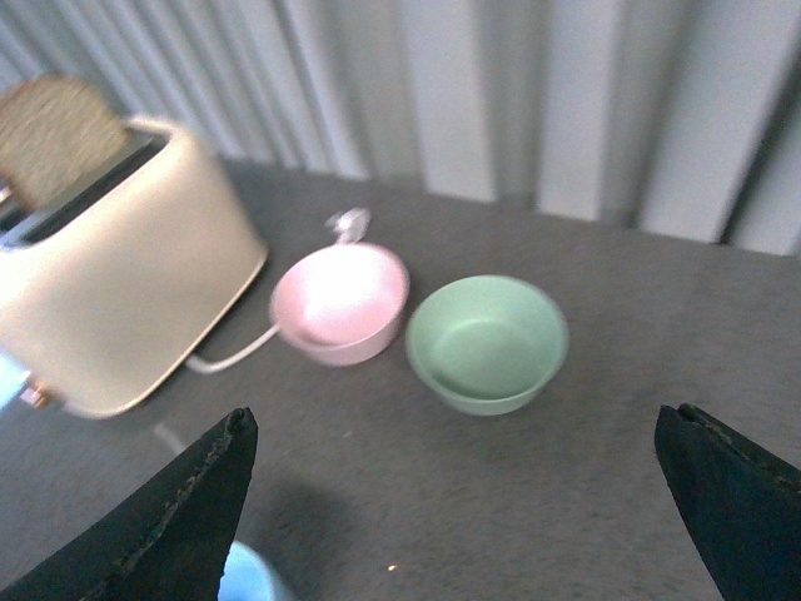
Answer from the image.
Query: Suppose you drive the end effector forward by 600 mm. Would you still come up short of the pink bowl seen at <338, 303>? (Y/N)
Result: N
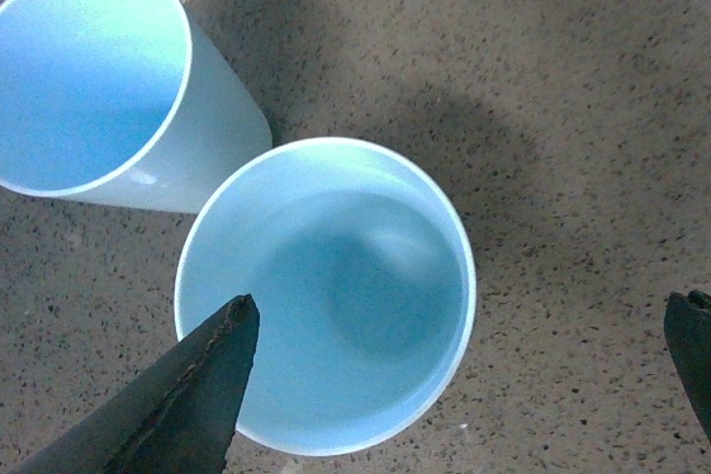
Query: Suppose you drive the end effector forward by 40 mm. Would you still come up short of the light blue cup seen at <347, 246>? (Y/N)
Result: Y
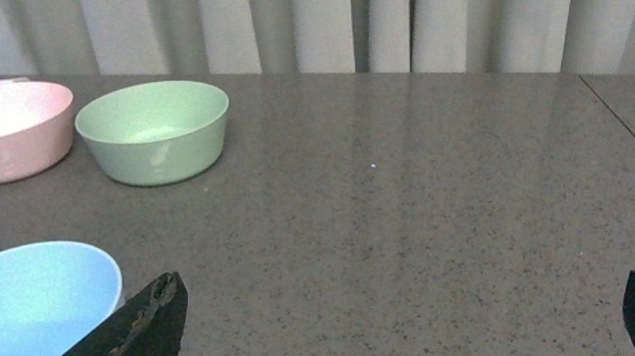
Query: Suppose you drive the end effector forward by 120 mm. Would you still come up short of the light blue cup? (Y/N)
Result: N
